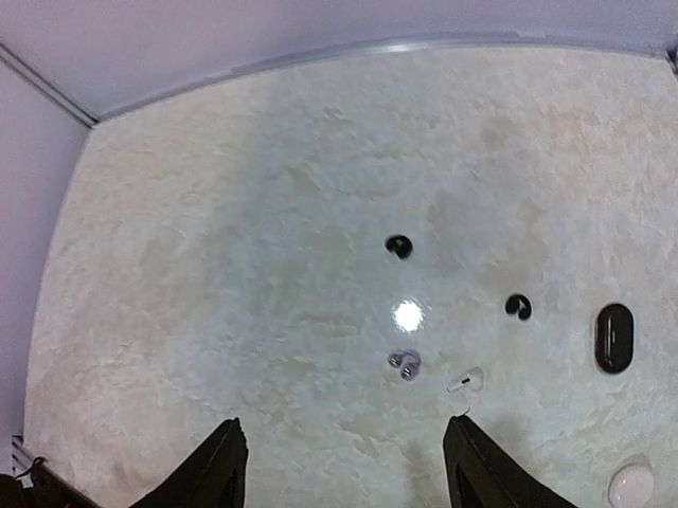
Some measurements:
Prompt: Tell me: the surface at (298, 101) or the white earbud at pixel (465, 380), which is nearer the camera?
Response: The white earbud at pixel (465, 380).

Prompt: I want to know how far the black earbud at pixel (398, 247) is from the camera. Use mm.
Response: ~362 millimeters.

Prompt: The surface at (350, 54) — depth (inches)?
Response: ~19.0 inches.

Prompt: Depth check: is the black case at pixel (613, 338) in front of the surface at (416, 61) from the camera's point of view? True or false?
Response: True.

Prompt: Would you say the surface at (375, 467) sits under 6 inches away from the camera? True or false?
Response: False.

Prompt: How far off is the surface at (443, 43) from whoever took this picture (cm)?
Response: ~44.5 centimeters.

